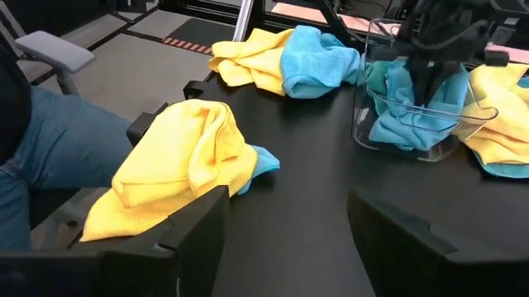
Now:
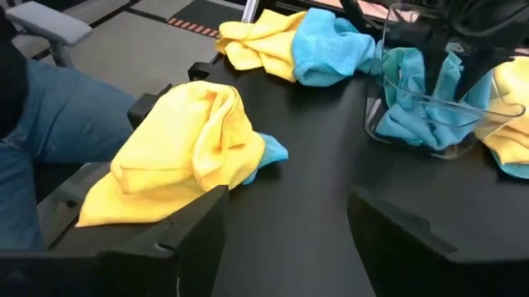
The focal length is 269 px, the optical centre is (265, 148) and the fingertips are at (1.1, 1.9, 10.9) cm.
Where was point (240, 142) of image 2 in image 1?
[233, 154]
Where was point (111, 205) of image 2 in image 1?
[113, 219]
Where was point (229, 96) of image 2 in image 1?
[221, 111]
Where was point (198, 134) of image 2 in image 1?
[193, 148]
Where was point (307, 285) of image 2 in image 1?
[304, 288]
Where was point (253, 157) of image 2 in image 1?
[246, 168]
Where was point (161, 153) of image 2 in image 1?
[159, 167]
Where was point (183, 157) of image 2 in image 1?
[179, 171]
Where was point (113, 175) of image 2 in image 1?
[115, 190]
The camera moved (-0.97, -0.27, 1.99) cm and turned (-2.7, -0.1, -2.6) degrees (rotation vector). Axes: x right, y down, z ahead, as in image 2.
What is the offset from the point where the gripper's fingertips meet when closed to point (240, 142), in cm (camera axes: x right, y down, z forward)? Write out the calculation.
Same point in image 1: (233, 154)
Lens distortion: small
Corrected for the turn = (233, 154) rotated by (2.7, 0.1, 2.6) degrees = (234, 140)
Shift in x = 234 - 240 = -6 px, too small to triangulate
Estimated depth ~ 32.9 cm
Right of the camera = (x - centre x) * depth / focal length = (240 - 265) * 32.9 / 269 = -3.1 cm
Down from the camera = (y - centre y) * depth / focal length = (142 - 148) * 32.9 / 269 = -0.7 cm
From the fingertips = (right, down, depth) - fingertips = (-3.1, -0.7, 32.9) - (1.1, 1.9, 10.9) = (-4.2, -2.6, 22.0) cm
If I closed now, would that point be between the fingertips? no
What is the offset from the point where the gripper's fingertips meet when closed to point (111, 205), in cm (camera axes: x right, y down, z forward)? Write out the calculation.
Same point in image 1: (113, 219)
Lens distortion: small
Corrected for the turn = (113, 219) rotated by (2.7, 0.1, 2.6) degrees = (112, 199)
Shift in y = 199 - 205 = -6 px, too small to triangulate
Estimated depth ~ 29.9 cm
Right of the camera = (x - centre x) * depth / focal length = (111 - 265) * 29.9 / 269 = -17.1 cm
Down from the camera = (y - centre y) * depth / focal length = (205 - 148) * 29.9 / 269 = 6.3 cm
From the fingertips = (right, down, depth) - fingertips = (-17.1, 6.3, 29.9) - (1.1, 1.9, 10.9) = (-18.2, 4.4, 19.0) cm
If I closed now, would that point be between the fingertips? no
